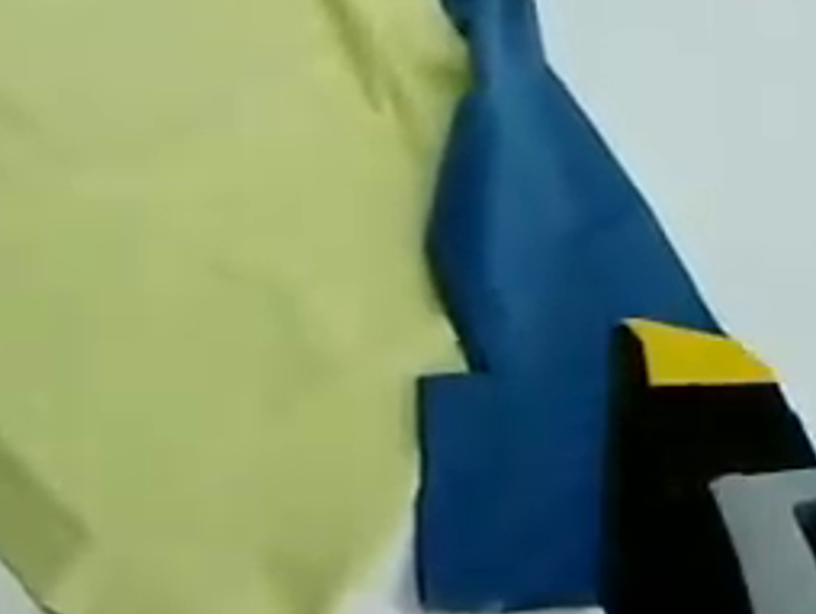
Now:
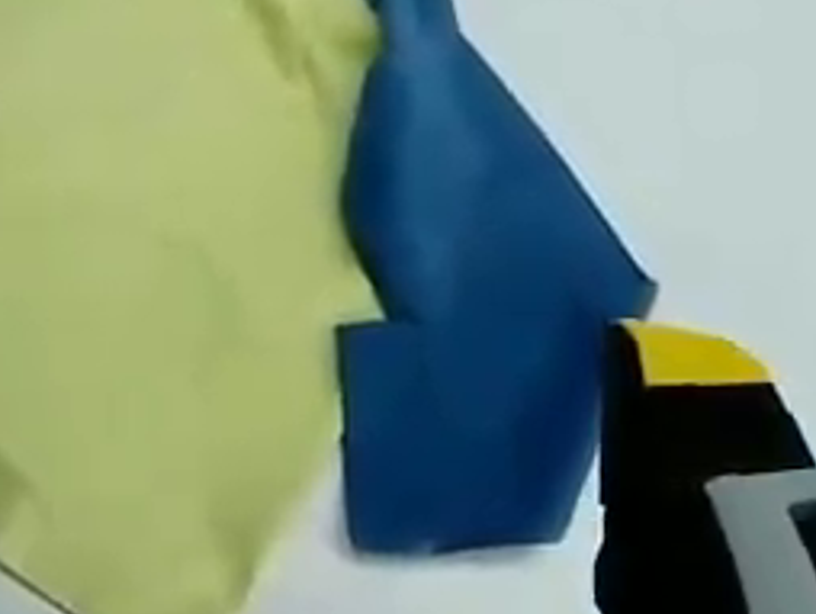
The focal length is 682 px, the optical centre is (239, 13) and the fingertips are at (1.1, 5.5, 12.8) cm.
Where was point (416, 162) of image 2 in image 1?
[505, 205]
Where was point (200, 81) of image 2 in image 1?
[280, 104]
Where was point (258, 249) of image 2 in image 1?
[333, 287]
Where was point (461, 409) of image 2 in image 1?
[539, 469]
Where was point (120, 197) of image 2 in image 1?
[192, 225]
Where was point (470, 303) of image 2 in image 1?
[555, 360]
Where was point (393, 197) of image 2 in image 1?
[481, 243]
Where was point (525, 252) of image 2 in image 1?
[607, 303]
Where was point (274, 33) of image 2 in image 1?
[358, 55]
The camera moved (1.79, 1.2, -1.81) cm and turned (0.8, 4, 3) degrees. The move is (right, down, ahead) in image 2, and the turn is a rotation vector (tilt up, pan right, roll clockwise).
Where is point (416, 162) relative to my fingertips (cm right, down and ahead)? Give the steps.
In image 1: (505, 205)
Lens distortion: too large to triangulate
Depth: about 27.0 cm
Right of the camera: about 7.3 cm
Down from the camera: about 6.2 cm
Offset = (right, down, depth) - fingertips = (7.3, 6.2, 27.0) - (1.1, 5.5, 12.8) = (6.2, 0.7, 14.2) cm
If I closed now, would that point be between the fingertips? no
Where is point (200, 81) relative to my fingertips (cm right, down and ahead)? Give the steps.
In image 1: (280, 104)
Lens distortion: small
With the camera's turn undone = (280, 104) rotated by (-0.8, -4, -3) degrees = (237, 112)
Parallax in x = 237 - 200 = 37 px
Pixels from centre = 237 - 239 = -2 px
Depth = (focal length * move right - pixels from centre * move ahead) / parallax = (682 * 1.79 - (-2) * (-1.81)) / 37 = (1220.78 - 3.62) / 37 = 1217.16 / 37 = 32.9 cm
Right of the camera = (x - centre x) * depth / focal length = (200 - 239) * 32.9 / 682 = -1.9 cm
Down from the camera = (y - centre y) * depth / focal length = (81 - 13) * 32.9 / 682 = 3.3 cm
Offset = (right, down, depth) - fingertips = (-1.9, 3.3, 32.9) - (1.1, 5.5, 12.8) = (-3.0, -2.2, 20.1) cm
If I closed now, would that point be between the fingertips? no
